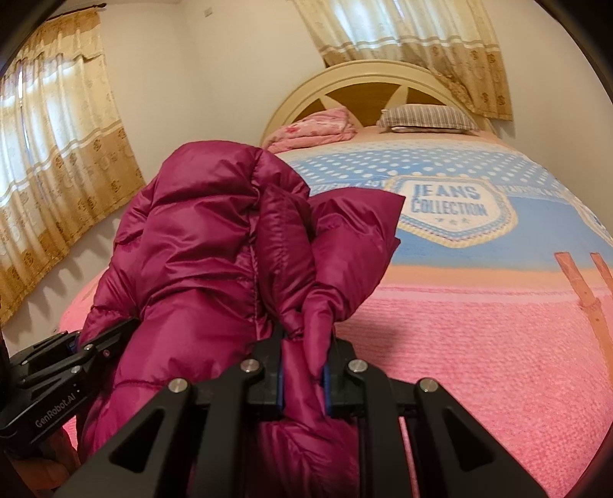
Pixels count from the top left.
**Tell me whether pixel 325,124 is closer to the camera than pixel 192,84. True or false?**
true

**Determine whether pixel 273,149 or pixel 234,88 is closer to the camera.**
Between pixel 273,149 and pixel 234,88, the one more in the foreground is pixel 273,149.

**How far does pixel 192,84 sit from pixel 328,460?**
From pixel 328,460 to pixel 192,84 it is 2.54 m.

